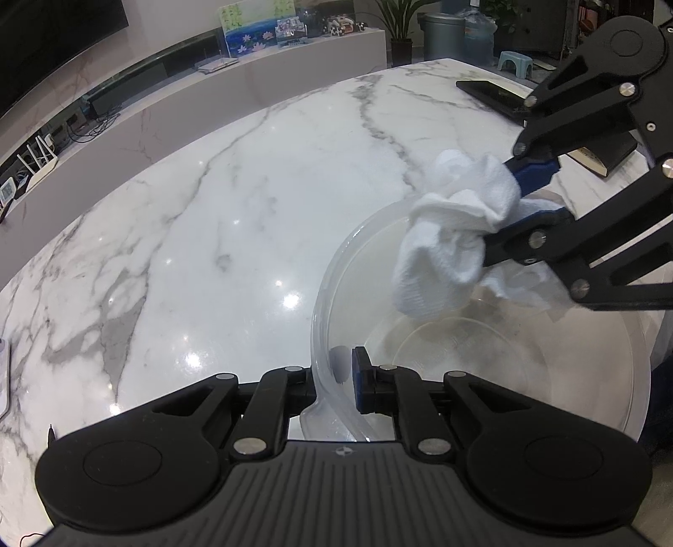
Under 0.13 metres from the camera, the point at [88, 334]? No
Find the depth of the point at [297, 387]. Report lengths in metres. Depth: 0.103 metres.
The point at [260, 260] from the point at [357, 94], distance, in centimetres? My estimate is 34.4 centimetres.
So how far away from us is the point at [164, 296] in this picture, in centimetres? I'd say 23.5 centimetres.
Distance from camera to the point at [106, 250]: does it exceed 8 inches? Yes
